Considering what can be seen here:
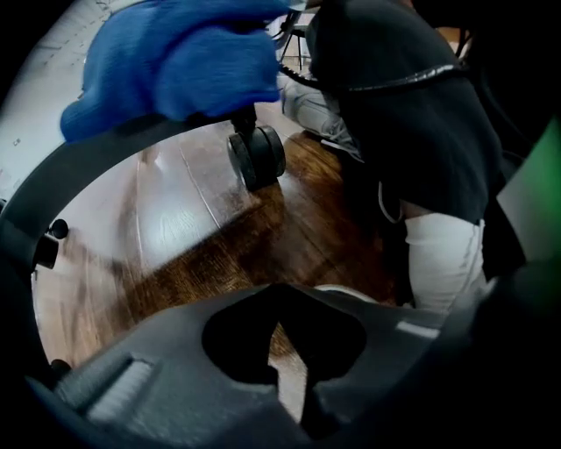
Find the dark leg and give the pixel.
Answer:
(80,167)

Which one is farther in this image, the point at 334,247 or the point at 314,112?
the point at 314,112

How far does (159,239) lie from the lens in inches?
4.99

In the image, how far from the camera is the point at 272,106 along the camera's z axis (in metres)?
0.297

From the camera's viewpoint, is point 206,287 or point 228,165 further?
point 228,165

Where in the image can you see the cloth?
(175,56)

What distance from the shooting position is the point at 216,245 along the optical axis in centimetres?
12.4

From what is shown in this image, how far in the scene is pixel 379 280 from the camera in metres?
0.106

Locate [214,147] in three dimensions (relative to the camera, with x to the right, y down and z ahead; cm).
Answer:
(-11.6, -13.1, 20.4)

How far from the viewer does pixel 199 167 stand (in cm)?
18.1

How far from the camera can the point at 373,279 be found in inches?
4.20

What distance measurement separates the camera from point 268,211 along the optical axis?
0.141m

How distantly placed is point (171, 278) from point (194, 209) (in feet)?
0.273

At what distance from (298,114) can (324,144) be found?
2.63 inches

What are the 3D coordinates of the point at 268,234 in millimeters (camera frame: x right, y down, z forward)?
(-11, 13, 129)

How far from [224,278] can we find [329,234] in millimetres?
109

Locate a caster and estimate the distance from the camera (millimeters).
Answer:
(256, 155), 118 millimeters

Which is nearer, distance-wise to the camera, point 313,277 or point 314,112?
point 313,277

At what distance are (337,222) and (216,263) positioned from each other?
13.0cm

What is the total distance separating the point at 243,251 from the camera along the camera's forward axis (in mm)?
121
